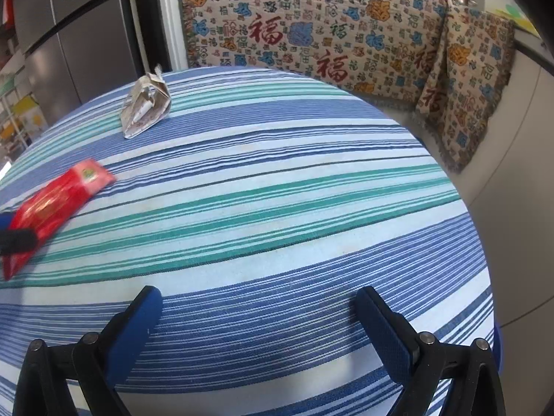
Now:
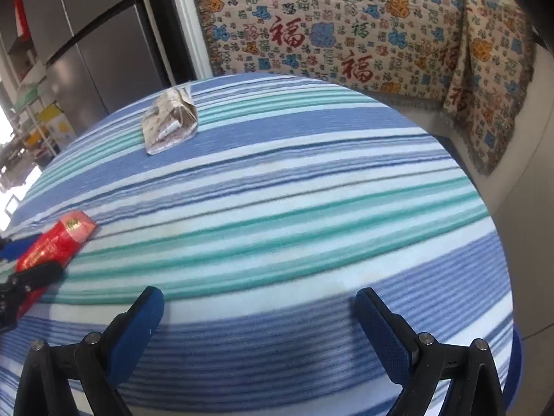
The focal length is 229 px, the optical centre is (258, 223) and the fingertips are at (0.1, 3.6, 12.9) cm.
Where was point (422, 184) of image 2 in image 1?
[395, 168]
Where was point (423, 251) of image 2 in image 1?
[398, 225]
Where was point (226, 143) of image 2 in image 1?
[203, 127]
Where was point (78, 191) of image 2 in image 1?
[52, 174]
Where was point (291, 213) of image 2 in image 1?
[268, 188]
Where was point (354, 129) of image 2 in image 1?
[329, 117]
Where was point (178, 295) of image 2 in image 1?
[155, 267]
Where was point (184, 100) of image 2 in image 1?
[155, 80]
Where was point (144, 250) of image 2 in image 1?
[120, 226]
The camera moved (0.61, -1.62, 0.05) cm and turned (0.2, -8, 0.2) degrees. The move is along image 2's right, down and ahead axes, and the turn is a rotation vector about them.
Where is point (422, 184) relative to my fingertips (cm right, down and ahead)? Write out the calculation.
In image 1: (395, 168)
Lens distortion: too large to triangulate
Depth ≈ 14.9 cm
Right of the camera ≈ 13.4 cm
Down from the camera ≈ -3.1 cm
Offset = (right, down, depth) − fingertips = (13.4, -3.1, 14.9) − (0.1, 3.6, 12.9) = (13.3, -6.7, 2.0) cm
Would closing now pinch that exact spot? no
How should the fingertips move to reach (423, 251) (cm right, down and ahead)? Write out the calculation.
In image 1: (398, 225)
Lens distortion: too large to triangulate
Depth ≈ 11.8 cm
Right of the camera ≈ 10.6 cm
Down from the camera ≈ 1.8 cm
Offset = (right, down, depth) − fingertips = (10.6, 1.8, 11.8) − (0.1, 3.6, 12.9) = (10.5, -1.8, -1.1) cm
Would closing now pinch that exact spot? no
